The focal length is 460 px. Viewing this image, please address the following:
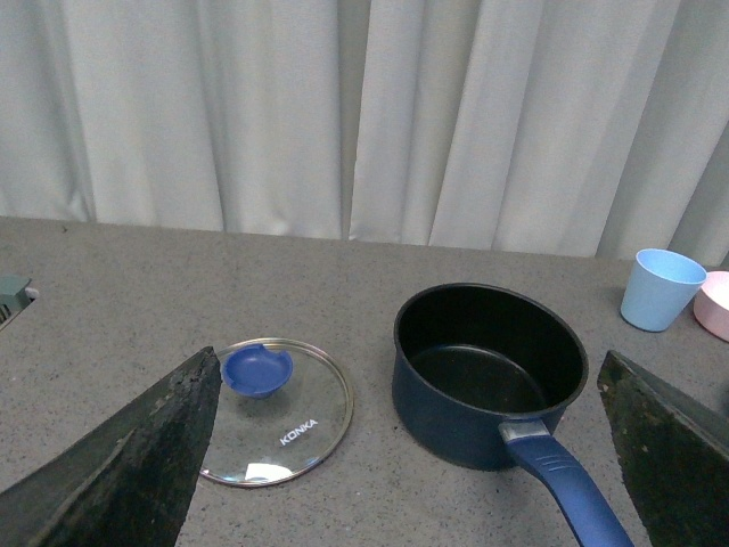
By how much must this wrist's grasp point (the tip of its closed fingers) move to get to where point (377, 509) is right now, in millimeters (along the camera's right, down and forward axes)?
(0, 161, 253)

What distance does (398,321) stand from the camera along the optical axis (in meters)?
0.416

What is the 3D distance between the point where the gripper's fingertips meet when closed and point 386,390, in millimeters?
370

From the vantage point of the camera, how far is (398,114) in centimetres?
59.5

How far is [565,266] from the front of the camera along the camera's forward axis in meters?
0.697

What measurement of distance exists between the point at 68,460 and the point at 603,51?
2.214 feet

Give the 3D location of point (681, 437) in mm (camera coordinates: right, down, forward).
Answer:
(53, 26, 76)

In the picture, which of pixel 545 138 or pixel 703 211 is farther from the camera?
pixel 703 211

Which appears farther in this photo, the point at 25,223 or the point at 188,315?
the point at 25,223

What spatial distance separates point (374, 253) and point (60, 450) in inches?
17.70

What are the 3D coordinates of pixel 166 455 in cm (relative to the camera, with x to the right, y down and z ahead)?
(-3.4, 3.0, 7.7)

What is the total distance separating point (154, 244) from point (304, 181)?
0.794 ft

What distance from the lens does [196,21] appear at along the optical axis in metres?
0.563

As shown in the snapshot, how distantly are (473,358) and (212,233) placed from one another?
44.5 centimetres

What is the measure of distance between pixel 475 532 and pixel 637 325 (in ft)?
1.239

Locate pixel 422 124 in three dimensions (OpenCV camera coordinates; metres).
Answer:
(0.080, -0.215, 0.625)

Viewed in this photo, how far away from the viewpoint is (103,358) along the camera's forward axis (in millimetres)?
473

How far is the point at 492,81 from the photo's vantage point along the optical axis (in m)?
0.564

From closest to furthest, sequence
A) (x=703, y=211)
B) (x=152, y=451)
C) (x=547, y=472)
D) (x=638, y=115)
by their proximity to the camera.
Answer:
(x=152, y=451) < (x=547, y=472) < (x=638, y=115) < (x=703, y=211)

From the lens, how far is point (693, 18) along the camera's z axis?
0.558 meters

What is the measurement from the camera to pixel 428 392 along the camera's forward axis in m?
0.356

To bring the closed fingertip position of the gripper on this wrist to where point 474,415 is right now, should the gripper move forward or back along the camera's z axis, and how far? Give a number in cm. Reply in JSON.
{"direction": "forward", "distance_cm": 23.9}

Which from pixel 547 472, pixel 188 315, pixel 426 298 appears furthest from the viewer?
pixel 188 315

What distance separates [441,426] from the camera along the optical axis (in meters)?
0.369

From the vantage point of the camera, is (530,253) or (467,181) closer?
(467,181)

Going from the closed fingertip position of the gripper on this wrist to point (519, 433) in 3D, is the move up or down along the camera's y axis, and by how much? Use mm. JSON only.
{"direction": "down", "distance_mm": 94}

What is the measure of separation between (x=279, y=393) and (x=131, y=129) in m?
0.448
